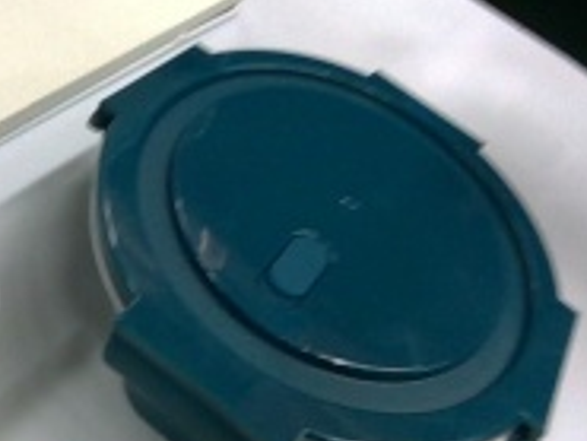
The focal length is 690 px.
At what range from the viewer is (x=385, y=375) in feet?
0.583

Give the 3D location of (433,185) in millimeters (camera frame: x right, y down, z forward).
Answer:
(46, -12, 232)

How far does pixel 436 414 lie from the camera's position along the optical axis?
17.5 centimetres

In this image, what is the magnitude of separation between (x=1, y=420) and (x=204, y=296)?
0.259ft

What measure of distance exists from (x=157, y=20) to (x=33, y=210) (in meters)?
0.121

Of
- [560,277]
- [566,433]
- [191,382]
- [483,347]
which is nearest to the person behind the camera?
[191,382]

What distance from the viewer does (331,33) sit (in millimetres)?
397

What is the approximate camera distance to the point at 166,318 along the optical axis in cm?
16.3

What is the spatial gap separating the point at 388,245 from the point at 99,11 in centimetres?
18.8

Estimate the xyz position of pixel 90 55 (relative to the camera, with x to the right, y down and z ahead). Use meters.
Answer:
(-0.088, -0.072, 0.290)

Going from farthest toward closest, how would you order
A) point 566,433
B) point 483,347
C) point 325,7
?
point 325,7
point 566,433
point 483,347

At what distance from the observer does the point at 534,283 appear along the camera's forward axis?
22.1 centimetres

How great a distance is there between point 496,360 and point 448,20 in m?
0.317

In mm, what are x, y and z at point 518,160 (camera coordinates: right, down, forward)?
(124, -34, 384)

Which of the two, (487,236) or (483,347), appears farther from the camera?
(487,236)

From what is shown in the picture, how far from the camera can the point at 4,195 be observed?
24.7 cm

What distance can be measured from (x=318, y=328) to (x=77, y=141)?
0.485ft

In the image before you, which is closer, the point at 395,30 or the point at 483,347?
the point at 483,347

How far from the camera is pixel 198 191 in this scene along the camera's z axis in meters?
0.189

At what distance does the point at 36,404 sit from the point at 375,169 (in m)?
0.127

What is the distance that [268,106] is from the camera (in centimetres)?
22.4

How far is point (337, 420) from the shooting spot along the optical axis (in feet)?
0.536

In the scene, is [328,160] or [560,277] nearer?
[328,160]
